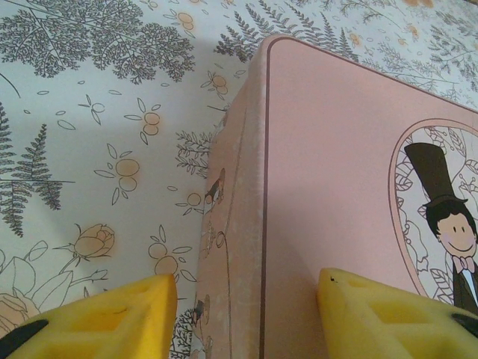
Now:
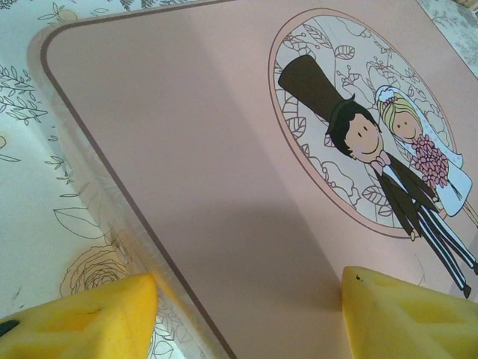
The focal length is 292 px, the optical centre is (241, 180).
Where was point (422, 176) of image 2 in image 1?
out of view
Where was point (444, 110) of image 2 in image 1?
out of view
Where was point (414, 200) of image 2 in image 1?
out of view
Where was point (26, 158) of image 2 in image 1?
hidden
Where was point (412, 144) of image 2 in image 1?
out of view
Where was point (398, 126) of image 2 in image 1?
out of view
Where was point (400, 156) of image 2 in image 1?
out of view
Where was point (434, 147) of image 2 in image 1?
out of view
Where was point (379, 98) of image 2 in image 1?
out of view
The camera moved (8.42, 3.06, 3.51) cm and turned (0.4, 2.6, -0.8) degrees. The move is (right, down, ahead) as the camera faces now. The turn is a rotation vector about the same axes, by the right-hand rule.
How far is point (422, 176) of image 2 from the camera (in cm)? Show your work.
In image 1: out of view, so can't triangulate
Estimated depth ≈ 13.6 cm
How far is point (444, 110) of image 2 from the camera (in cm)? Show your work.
In image 1: out of view, so can't triangulate
Estimated depth ≈ 16.7 cm
